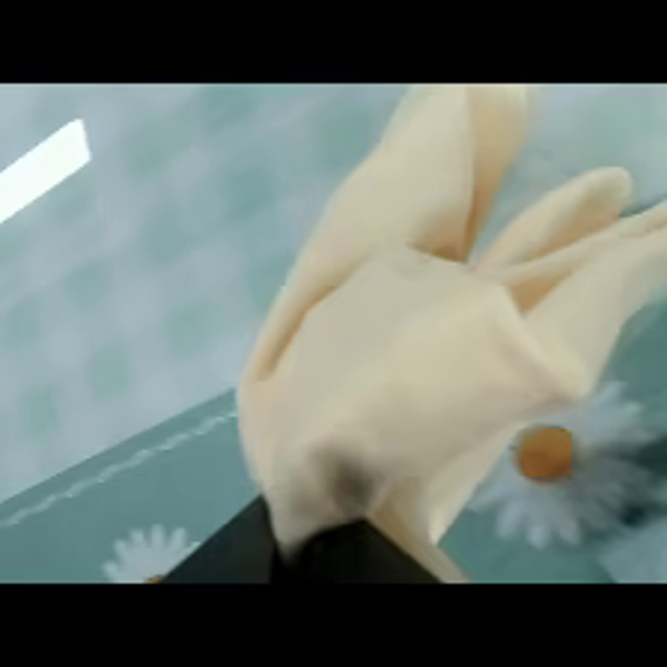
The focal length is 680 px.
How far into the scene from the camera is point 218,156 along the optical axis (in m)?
0.55

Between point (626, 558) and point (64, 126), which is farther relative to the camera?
point (64, 126)

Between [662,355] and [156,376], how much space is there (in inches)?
14.48

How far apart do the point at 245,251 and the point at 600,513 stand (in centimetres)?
31.0

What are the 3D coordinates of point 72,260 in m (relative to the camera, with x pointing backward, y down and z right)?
(-0.606, -0.098, -0.192)

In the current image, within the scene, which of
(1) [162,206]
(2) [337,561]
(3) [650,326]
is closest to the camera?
(2) [337,561]

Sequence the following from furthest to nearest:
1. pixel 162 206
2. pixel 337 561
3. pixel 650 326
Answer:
pixel 162 206 → pixel 650 326 → pixel 337 561

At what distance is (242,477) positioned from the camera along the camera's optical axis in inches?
20.89

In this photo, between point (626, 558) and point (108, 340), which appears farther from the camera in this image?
point (108, 340)

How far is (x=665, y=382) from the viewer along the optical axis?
1.351 feet

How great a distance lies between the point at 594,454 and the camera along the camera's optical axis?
0.43 m

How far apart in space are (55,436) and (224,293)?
21.1 cm

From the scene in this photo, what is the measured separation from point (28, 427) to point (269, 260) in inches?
11.00

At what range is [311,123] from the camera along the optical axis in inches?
20.20

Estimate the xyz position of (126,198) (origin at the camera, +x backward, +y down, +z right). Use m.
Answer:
(-0.585, -0.148, -0.140)

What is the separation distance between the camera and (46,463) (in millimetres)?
613

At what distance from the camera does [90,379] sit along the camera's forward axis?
59.3cm

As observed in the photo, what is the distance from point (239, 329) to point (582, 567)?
0.29 metres

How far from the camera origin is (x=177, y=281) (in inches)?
21.98

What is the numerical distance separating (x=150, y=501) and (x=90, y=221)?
0.818 feet

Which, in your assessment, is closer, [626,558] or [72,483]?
[626,558]

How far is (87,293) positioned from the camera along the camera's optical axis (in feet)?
1.96

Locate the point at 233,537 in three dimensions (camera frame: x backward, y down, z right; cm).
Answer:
(-15.2, 3.7, -1.2)
